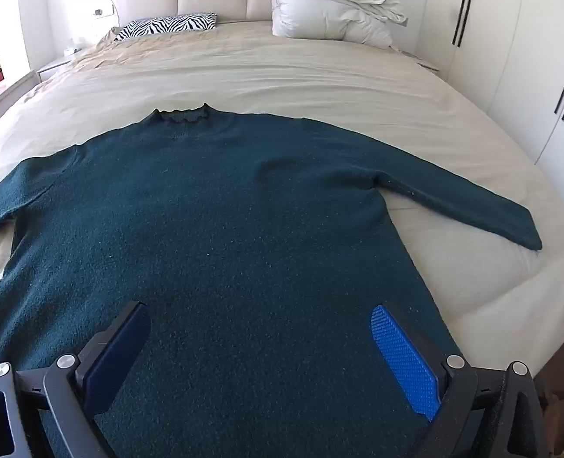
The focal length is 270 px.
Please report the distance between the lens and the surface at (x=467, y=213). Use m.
That's 0.370 metres.
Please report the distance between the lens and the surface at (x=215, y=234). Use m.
That's 0.295 metres.
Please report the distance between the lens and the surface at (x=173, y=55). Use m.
That's 0.784 metres.
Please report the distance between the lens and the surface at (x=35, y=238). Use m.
That's 0.245 metres.
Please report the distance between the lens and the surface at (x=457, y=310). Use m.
That's 0.267 metres.
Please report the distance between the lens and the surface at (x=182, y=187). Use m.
That's 0.331 metres.
